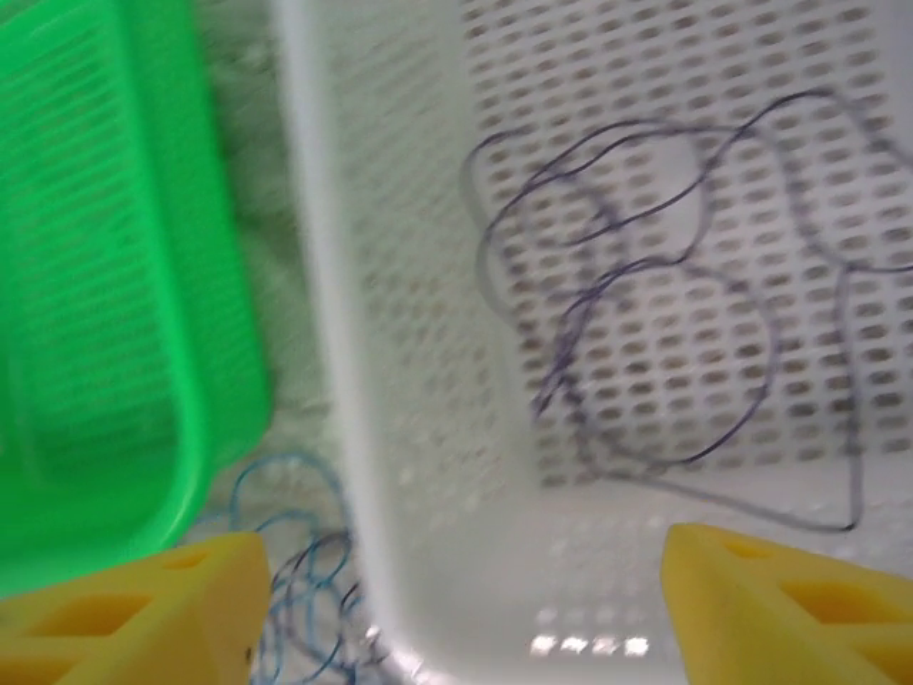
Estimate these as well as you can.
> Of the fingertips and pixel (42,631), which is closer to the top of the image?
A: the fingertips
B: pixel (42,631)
A
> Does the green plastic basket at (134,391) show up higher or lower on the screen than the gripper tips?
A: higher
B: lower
A
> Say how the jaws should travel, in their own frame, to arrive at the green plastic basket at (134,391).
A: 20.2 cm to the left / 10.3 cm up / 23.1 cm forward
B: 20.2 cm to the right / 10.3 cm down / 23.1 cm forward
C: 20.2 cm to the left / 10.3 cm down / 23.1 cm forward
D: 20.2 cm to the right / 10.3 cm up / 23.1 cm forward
C
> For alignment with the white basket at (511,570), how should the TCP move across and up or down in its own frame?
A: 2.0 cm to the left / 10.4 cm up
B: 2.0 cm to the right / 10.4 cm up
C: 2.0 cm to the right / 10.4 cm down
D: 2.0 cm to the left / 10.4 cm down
C
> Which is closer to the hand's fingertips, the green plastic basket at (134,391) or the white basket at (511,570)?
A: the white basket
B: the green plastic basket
A
